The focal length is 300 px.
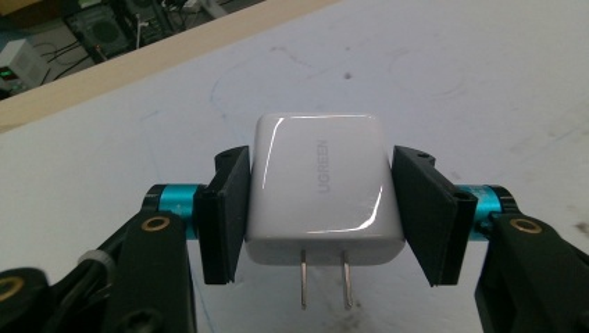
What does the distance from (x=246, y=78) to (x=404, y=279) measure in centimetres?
17.2

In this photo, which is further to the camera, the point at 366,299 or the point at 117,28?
the point at 117,28

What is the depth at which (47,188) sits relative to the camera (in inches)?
7.27

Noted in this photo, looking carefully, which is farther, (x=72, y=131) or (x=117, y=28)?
(x=117, y=28)

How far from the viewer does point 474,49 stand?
22.0 centimetres

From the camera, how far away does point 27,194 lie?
183mm

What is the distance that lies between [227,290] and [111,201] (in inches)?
3.57

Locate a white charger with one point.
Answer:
(320, 190)

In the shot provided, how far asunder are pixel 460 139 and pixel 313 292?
120mm

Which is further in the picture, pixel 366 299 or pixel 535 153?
pixel 535 153

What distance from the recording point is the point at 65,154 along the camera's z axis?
20.0cm

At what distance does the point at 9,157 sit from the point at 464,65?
0.320m

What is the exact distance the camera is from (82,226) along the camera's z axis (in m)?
0.166

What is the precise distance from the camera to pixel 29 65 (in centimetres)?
132.1

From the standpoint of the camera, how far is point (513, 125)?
0.177 meters

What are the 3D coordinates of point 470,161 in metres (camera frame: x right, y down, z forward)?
(0.097, -0.003, 0.165)

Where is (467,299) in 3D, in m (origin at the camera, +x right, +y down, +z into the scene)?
(0.073, 0.056, 0.127)

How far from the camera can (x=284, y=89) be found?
21.5 centimetres
